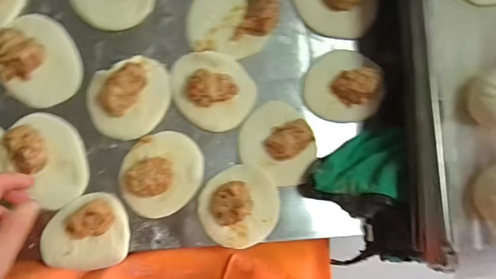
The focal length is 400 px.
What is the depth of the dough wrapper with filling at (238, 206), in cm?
44.0
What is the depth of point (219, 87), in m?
0.427
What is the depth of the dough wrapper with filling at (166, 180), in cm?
43.1
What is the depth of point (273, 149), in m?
0.438
